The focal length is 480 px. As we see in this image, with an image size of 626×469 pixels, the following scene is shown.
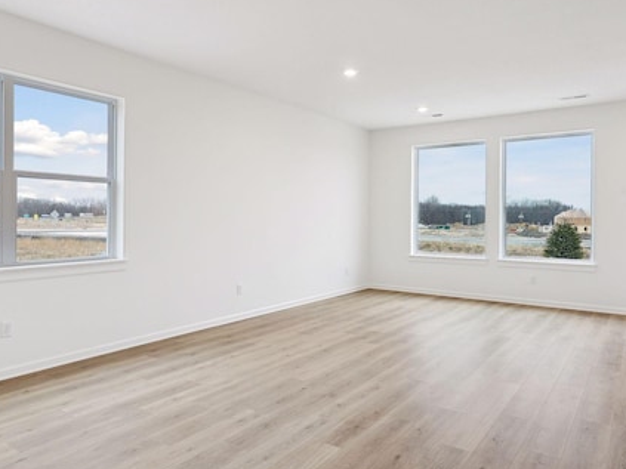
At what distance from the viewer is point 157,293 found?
483 centimetres

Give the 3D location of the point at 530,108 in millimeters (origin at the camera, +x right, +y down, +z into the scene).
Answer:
(3050, -1769, 6602)

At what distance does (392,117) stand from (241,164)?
2.71m

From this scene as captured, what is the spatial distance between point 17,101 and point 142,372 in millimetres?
2397

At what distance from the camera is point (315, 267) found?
711cm

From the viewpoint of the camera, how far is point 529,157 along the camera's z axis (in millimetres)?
6966

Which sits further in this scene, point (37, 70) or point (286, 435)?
point (37, 70)

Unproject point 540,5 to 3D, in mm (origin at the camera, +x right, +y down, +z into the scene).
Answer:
(1638, -1650, 3346)

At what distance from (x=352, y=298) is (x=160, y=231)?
347 cm

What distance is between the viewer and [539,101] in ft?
20.2

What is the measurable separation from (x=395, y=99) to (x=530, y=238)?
9.58ft

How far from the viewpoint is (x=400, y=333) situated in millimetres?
5184

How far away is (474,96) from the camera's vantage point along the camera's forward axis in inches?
234

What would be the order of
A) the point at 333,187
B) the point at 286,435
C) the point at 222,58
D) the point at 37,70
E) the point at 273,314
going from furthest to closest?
1. the point at 333,187
2. the point at 273,314
3. the point at 222,58
4. the point at 37,70
5. the point at 286,435

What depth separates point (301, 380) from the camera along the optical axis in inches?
146

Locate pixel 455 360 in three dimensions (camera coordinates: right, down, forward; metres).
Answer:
(1.25, 1.10, 4.25)

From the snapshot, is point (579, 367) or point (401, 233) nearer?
point (579, 367)

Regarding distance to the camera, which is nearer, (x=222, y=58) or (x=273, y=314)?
(x=222, y=58)

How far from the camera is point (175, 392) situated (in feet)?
11.3

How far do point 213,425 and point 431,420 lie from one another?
133 cm

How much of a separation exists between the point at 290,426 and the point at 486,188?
5462mm

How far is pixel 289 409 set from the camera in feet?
10.4

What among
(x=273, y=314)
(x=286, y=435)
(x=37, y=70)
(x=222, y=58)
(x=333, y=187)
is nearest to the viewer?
(x=286, y=435)
